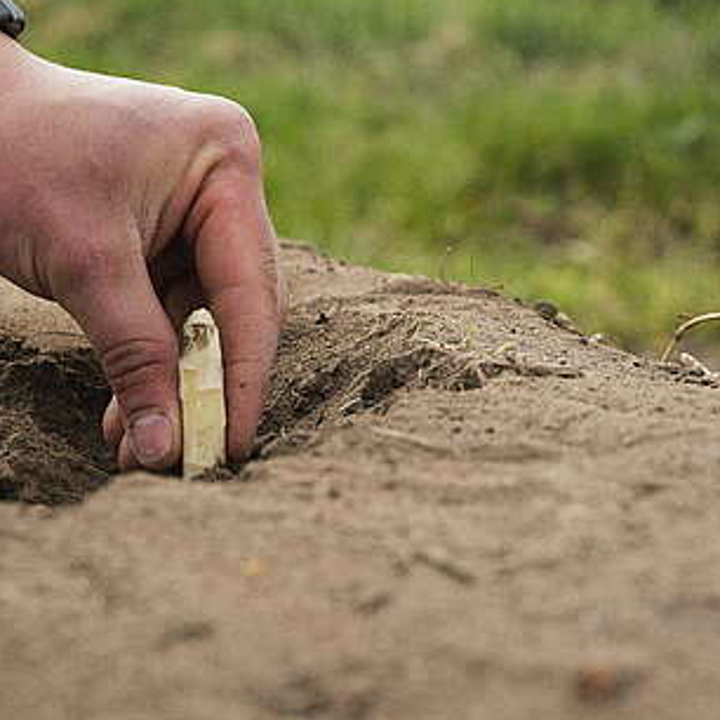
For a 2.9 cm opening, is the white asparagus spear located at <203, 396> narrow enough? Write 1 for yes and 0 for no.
1
